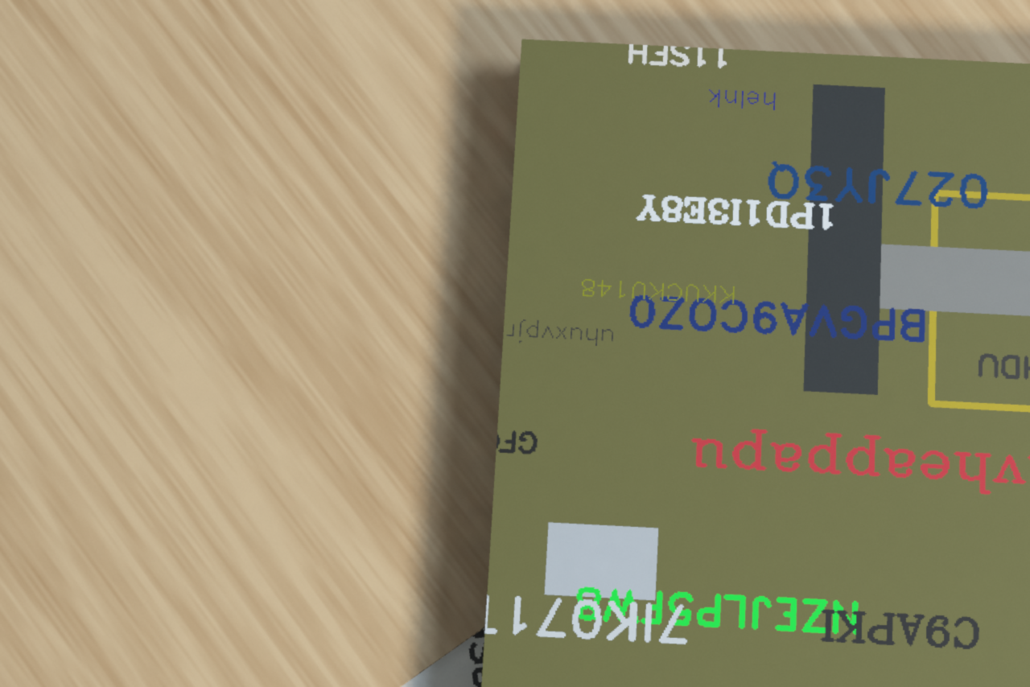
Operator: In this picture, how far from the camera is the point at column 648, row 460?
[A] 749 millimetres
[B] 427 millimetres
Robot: A
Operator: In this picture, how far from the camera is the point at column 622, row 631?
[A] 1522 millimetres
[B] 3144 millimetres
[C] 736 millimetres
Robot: C
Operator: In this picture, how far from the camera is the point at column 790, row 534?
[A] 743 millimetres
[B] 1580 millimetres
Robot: A
